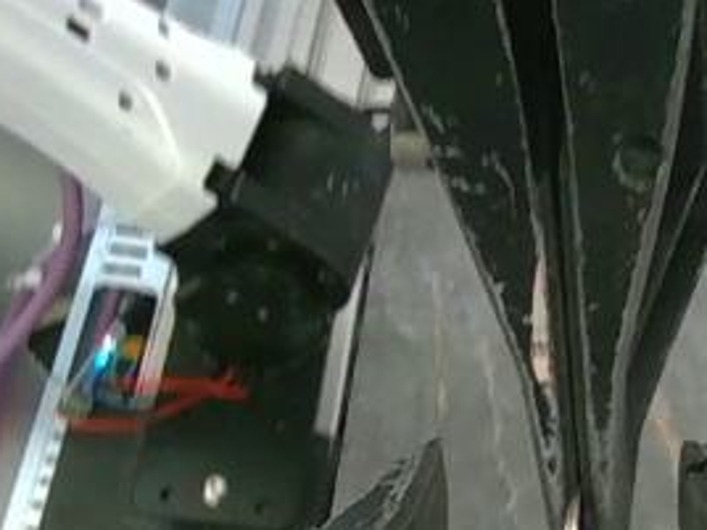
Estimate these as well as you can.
Question: Could you estimate how far the spot at (381, 317) is from the camera?
Answer: 22.1 in

Question: Guess how far the spot at (336, 388) is from the lens.
Answer: 21.3 in

Question: Depth to the spot at (196, 172), please.
Answer: 16.2 in

Question: Which is farther out, the spot at (647, 291) or the spot at (325, 299)?
Answer: the spot at (325, 299)

